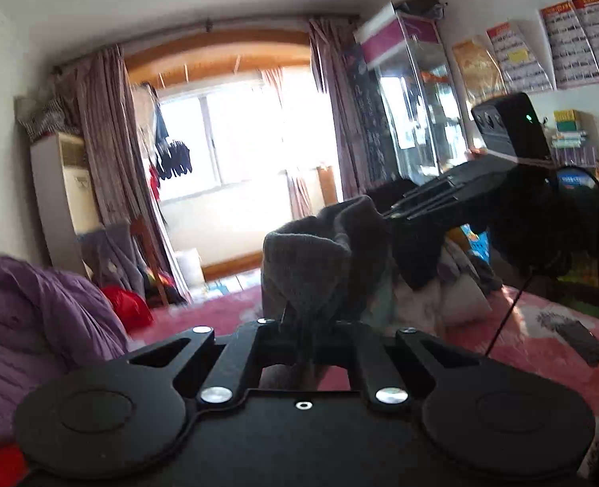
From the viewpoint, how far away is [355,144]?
231.8cm

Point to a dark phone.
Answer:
(586, 343)

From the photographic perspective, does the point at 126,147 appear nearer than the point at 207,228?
Yes

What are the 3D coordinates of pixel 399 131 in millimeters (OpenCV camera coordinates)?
(749, -837, 2020)

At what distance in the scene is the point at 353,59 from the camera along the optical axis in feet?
6.89

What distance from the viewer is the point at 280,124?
346.7 centimetres

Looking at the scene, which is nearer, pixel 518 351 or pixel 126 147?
pixel 518 351

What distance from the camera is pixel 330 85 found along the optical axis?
2.19 meters

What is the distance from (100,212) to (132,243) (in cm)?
79.4

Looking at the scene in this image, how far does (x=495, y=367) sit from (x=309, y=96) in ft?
12.61

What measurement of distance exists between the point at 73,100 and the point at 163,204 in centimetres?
178.4

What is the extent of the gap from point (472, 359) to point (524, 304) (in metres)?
0.79

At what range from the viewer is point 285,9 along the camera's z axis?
195.2cm

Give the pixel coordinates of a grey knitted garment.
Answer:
[315,262]

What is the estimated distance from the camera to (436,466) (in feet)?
0.13

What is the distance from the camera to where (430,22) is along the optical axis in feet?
4.94

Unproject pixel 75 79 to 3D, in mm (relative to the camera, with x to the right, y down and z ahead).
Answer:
(-1778, -1285, 1553)

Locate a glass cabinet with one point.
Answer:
(414, 102)

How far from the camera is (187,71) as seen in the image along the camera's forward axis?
2744 millimetres

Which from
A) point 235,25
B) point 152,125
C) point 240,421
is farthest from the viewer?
point 152,125

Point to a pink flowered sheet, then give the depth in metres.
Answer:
(514, 341), 0.497 metres
